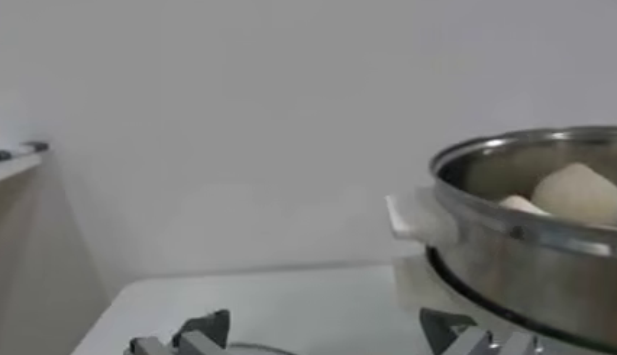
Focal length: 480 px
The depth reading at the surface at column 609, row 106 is 0.63m.
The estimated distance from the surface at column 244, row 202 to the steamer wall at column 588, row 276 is 0.49m.
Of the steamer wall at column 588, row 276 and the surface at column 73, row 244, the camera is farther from the surface at column 73, row 244.
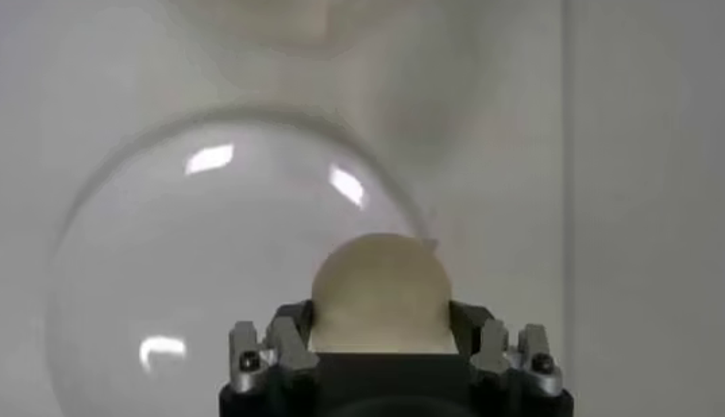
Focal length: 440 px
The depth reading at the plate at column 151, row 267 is 0.40m.
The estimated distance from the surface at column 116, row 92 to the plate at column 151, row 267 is 0.17m.
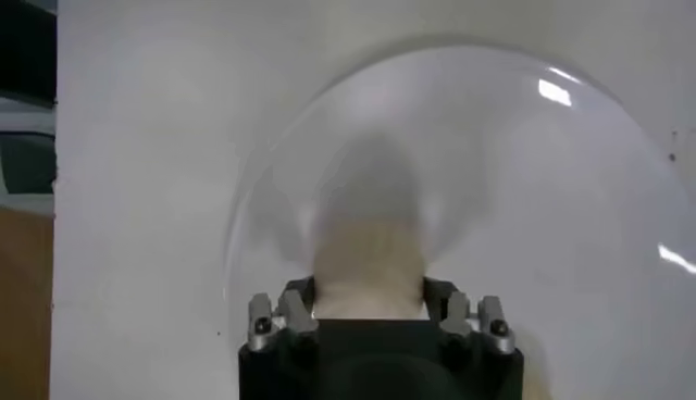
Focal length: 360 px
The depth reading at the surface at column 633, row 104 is 0.26m.
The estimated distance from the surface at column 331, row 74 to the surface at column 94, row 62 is 0.16m.
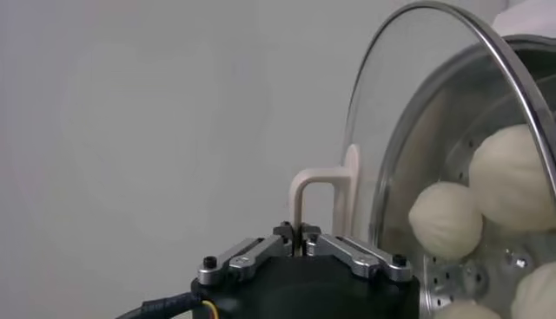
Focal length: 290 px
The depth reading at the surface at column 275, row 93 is 0.49m.
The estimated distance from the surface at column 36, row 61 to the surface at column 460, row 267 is 0.71m.
